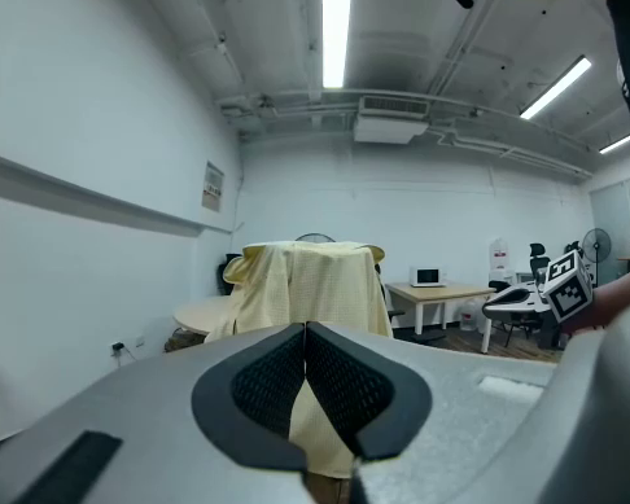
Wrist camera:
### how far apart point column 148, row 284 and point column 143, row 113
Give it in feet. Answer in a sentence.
The segment joining point column 148, row 284 and point column 143, row 113 has a length of 4.6 feet.

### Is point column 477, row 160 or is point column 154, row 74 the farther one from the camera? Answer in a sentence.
Of point column 477, row 160 and point column 154, row 74, the one farther from the camera is point column 477, row 160.

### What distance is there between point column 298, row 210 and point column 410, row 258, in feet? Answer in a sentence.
A straight line from point column 298, row 210 to point column 410, row 258 would be 5.9 feet long.

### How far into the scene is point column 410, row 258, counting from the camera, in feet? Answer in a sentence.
Point column 410, row 258 appears at a camera distance of 9.1 feet.

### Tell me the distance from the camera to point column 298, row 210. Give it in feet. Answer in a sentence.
The range from the camera to point column 298, row 210 is 9.2 feet.

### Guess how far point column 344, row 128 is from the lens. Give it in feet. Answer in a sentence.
Point column 344, row 128 lies at roughly 8.9 feet from the camera.

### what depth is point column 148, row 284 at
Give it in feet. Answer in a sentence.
The distance from the camera to point column 148, row 284 is 4.5 feet.

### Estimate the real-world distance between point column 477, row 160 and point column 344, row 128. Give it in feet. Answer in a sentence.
Point column 477, row 160 and point column 344, row 128 sit about 8.3 feet from each other.

